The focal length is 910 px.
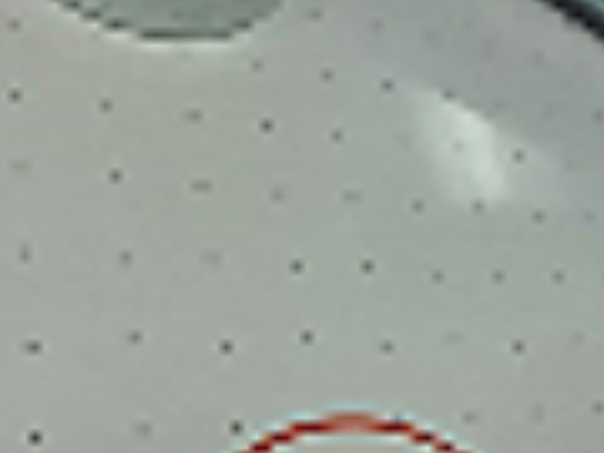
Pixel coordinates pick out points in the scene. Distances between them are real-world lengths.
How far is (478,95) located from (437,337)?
11.4 cm

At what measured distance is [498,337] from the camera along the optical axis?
0.299 metres

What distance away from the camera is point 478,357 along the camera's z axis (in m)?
0.292

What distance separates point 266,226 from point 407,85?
93 mm

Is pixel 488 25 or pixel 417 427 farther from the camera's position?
pixel 488 25

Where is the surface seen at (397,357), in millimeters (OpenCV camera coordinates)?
(30, 41, 280)

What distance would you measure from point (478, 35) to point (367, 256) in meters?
0.130

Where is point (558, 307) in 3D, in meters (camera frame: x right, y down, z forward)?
(0.091, 0.029, 0.317)

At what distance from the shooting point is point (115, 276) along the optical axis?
25.9cm

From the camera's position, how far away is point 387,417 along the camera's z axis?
0.879ft

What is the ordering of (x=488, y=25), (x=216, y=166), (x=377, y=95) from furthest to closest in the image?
(x=488, y=25) → (x=377, y=95) → (x=216, y=166)

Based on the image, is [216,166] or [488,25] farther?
[488,25]

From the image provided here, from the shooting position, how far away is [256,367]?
26.1 centimetres

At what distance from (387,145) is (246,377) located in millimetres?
108

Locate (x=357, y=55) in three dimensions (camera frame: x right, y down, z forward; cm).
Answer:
(2.1, -6.3, 34.4)

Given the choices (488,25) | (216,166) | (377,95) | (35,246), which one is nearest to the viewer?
(35,246)

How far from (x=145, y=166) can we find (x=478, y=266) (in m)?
0.115

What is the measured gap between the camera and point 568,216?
343 mm

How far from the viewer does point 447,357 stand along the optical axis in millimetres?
288

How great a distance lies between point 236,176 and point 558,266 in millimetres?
122

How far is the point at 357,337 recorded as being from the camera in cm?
27.9

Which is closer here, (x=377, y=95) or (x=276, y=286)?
(x=276, y=286)

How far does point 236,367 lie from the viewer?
0.849ft
